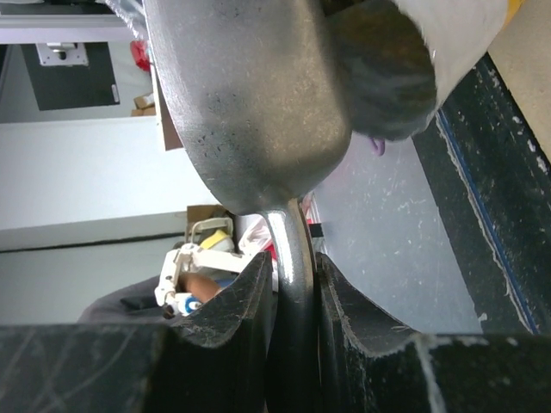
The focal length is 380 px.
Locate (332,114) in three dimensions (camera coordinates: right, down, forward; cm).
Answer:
(1.4, -2.3, 9.3)

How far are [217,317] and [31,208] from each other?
298.5 centimetres

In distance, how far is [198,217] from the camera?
270.0 cm

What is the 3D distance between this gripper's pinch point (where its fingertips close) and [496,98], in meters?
0.20

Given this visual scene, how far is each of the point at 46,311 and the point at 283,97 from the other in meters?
2.99

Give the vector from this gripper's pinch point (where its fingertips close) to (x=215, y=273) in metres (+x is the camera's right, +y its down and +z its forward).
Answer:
(-0.178, 0.165, 0.946)

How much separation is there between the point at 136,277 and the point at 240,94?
2838 millimetres

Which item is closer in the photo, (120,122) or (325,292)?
(325,292)

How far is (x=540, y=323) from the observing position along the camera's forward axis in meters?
0.22

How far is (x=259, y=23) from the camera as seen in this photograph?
8.6 cm

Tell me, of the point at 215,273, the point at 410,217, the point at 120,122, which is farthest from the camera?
the point at 120,122

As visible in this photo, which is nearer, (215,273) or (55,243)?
(215,273)

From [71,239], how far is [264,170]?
303.2cm

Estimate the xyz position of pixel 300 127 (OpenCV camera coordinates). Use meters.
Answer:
(0.006, -0.019, 0.091)

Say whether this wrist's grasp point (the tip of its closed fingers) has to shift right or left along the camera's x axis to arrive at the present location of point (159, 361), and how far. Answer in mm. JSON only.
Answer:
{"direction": "left", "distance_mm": 17}

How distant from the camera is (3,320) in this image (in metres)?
2.51

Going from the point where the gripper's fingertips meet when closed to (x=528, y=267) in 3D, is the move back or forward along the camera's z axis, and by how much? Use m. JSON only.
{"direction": "forward", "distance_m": 0.080}

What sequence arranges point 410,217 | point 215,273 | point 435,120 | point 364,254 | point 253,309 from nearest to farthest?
point 253,309, point 435,120, point 410,217, point 364,254, point 215,273

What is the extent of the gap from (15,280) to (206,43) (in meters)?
3.17

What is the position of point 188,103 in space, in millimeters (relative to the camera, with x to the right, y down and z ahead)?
(-19, -23, 85)

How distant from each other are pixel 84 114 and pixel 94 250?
1.09 m

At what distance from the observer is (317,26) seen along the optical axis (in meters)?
0.09

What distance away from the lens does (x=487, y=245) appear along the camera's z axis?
25.8 cm

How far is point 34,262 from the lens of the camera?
2719 mm

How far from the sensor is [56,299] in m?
2.60

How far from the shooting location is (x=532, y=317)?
0.23m
